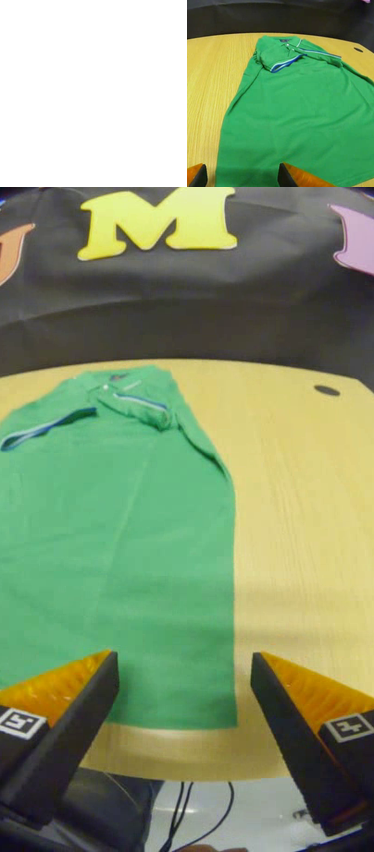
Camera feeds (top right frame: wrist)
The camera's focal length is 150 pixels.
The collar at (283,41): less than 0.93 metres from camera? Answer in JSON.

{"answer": true}

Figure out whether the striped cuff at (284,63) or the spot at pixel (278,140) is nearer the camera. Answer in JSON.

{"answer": "spot at pixel (278,140)"}

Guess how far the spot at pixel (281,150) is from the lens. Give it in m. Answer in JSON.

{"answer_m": 0.178}

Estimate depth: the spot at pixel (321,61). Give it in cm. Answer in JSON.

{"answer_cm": 39.9}

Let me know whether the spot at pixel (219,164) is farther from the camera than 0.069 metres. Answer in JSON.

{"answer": true}

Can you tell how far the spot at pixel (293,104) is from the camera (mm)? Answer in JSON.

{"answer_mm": 250}

